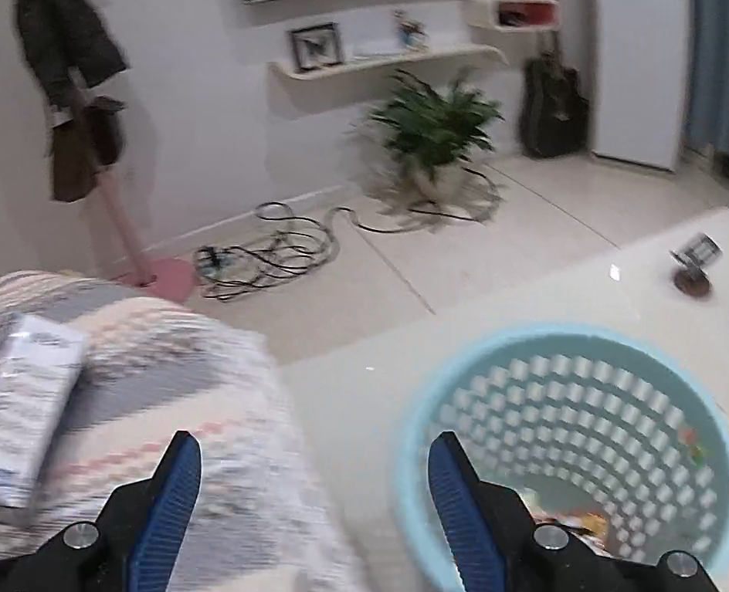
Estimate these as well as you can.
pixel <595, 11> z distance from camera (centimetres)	174.4
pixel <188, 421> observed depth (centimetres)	26.7
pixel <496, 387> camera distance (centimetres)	40.9
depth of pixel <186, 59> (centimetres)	150.4
